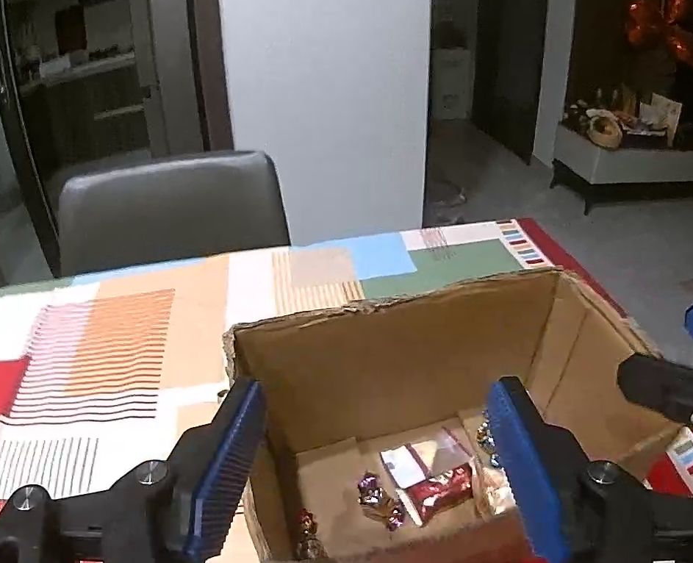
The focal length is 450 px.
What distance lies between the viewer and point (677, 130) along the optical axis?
2.039 meters

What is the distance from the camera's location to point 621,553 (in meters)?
0.053

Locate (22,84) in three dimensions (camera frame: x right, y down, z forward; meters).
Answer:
(-2.325, -1.352, 2.363)

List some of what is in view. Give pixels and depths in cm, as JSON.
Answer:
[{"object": "patchwork-cloth counter", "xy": [15, 359], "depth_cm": 44.3}, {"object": "open brown cardboard box", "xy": [382, 352], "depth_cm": 29.3}]

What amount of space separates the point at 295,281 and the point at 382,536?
33.3 centimetres

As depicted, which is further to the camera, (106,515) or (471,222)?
(471,222)

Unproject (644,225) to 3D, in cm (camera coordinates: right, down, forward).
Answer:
(159.3, -29.5, 202.9)

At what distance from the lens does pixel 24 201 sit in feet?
4.241

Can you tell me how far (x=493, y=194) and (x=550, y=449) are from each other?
7.915 feet

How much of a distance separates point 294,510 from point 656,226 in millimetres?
2474

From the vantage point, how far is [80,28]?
2730mm

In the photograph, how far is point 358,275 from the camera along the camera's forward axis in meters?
0.557

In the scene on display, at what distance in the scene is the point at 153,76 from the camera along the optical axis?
51.80 inches

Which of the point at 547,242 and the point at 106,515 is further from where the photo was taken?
the point at 547,242

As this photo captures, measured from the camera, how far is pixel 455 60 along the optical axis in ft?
10.185

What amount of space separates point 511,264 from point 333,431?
1.130 ft

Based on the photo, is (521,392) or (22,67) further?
(22,67)

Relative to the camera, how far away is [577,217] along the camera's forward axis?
2103 millimetres
